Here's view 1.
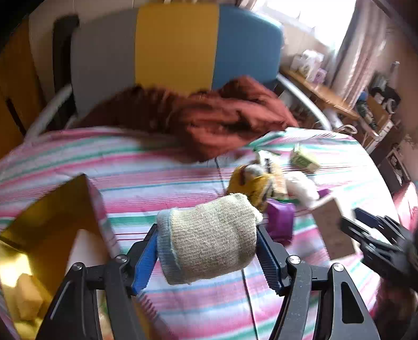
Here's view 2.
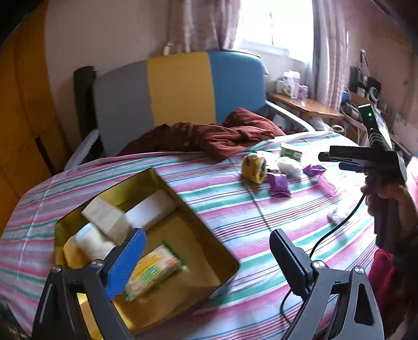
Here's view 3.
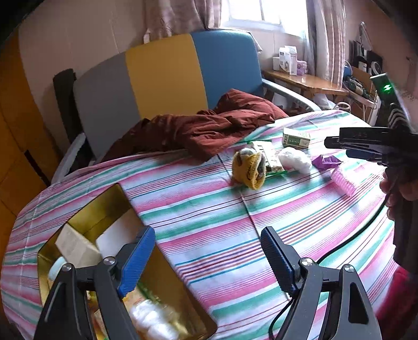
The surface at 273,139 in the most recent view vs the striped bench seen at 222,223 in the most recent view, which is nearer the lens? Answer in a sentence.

Comparing the surface at 273,139 in the most recent view with the striped bench seen at 222,223 in the most recent view, the nearer to the camera is the striped bench seen at 222,223 in the most recent view.

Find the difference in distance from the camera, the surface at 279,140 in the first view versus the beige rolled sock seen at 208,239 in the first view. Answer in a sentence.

The difference in camera distance, the surface at 279,140 in the first view minus the beige rolled sock seen at 208,239 in the first view, is 256 mm.

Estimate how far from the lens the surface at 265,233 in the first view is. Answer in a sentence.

Looking through the camera, the surface at 265,233 in the first view is about 92 mm away.

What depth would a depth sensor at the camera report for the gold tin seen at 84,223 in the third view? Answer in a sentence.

The camera is separated from the gold tin seen at 84,223 in the third view by 236 mm.

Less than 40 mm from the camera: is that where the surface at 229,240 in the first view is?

no

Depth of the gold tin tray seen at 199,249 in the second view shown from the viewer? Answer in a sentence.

The camera depth at the gold tin tray seen at 199,249 in the second view shown is 244 mm.

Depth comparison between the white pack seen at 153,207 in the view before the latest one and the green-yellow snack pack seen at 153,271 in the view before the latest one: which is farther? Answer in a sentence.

Between the white pack seen at 153,207 in the view before the latest one and the green-yellow snack pack seen at 153,271 in the view before the latest one, the object deeper in the scene is the white pack.

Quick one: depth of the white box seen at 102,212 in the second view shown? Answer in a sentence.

From the lens, the white box seen at 102,212 in the second view shown is about 245 mm away.

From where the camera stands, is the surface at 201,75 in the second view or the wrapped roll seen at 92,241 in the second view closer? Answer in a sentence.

Of the surface at 201,75 in the second view and the wrapped roll seen at 92,241 in the second view, the shallower in depth is the wrapped roll seen at 92,241 in the second view.

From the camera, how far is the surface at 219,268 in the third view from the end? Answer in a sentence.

Measured from the camera, the surface at 219,268 in the third view from the end is 88 mm away.

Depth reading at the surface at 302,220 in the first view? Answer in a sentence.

The distance between the camera and the surface at 302,220 in the first view comes out to 240 mm.

